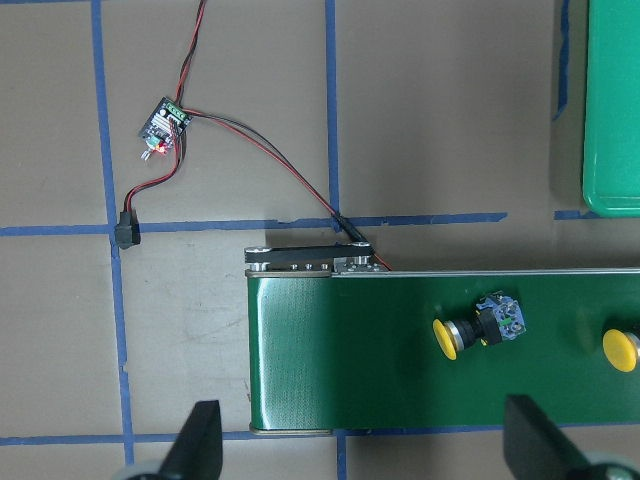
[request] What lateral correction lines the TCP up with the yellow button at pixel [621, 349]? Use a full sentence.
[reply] With respect to the gripper tips, the lateral displacement of the yellow button at pixel [621, 349] is 26.3 cm to the right.
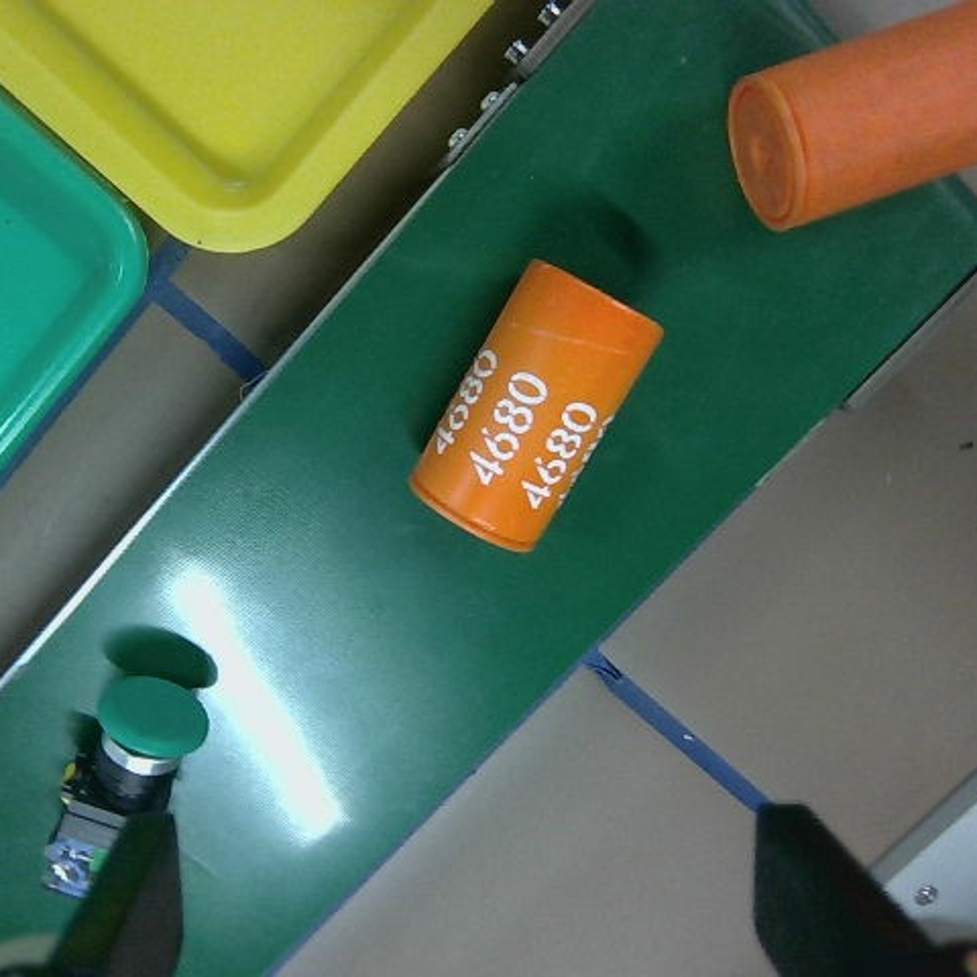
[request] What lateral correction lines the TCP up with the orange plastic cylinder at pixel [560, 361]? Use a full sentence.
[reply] With respect to the gripper tips, the lateral displacement of the orange plastic cylinder at pixel [560, 361] is 3.7 cm to the right.
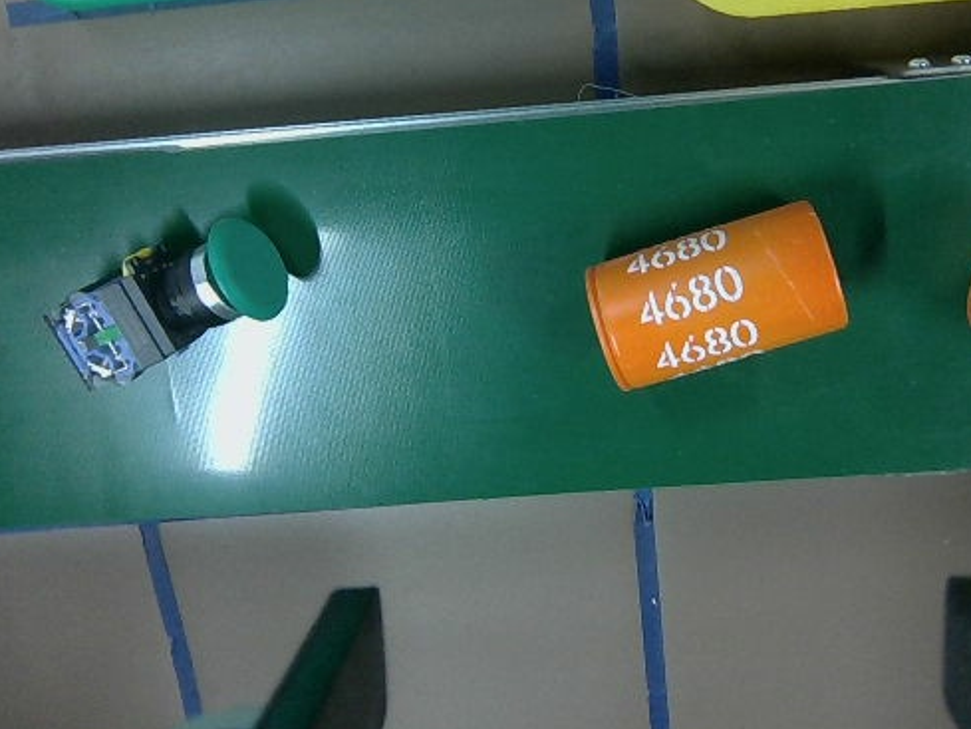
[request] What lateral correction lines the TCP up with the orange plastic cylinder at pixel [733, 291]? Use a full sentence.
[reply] With respect to the gripper tips, the lateral displacement of the orange plastic cylinder at pixel [733, 291] is 3.4 cm to the right.
